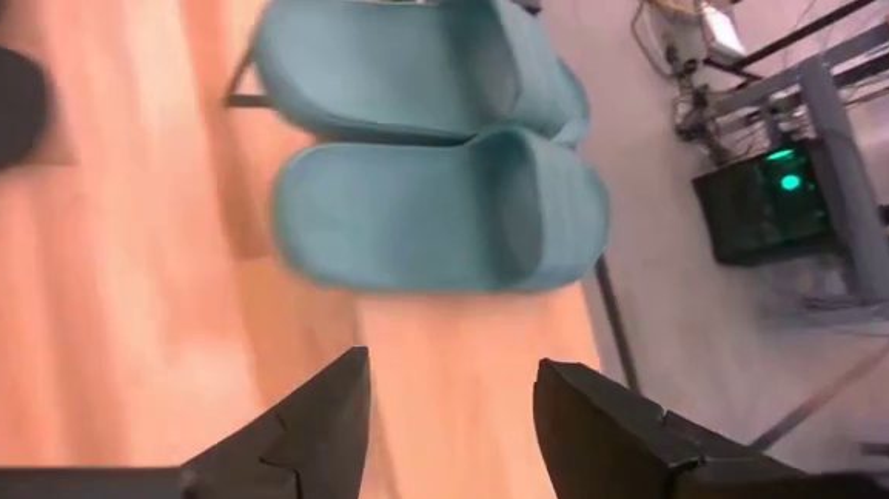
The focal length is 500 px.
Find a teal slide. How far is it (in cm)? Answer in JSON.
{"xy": [475, 216], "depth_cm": 31.7}
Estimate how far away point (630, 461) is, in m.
0.07
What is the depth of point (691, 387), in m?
2.12
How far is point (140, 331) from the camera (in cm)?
36.2
